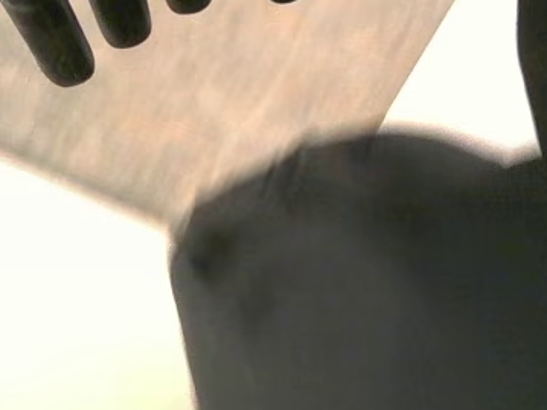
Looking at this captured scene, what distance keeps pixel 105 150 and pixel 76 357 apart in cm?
22.1

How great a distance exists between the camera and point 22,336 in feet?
1.62

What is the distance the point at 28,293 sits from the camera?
20.68 inches

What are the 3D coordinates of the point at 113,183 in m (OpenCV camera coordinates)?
(-0.169, -0.023, 0.641)

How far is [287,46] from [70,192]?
0.27 metres

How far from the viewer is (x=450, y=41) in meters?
0.57

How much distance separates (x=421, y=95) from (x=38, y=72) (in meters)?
0.38

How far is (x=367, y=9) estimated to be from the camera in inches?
23.43

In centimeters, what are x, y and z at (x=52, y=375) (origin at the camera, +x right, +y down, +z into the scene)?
(-17.6, 13.7, 48.4)

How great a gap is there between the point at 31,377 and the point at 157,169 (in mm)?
248

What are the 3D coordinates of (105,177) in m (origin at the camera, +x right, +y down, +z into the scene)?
(-0.176, -0.029, 0.638)

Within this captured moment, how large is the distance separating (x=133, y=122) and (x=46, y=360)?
249 millimetres

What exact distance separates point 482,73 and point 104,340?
0.40 metres

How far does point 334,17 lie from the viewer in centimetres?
59.5

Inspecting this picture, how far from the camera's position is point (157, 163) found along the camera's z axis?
2.090ft

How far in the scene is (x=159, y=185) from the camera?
0.65 metres

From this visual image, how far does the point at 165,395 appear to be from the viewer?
0.52 m

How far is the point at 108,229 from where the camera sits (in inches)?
24.51
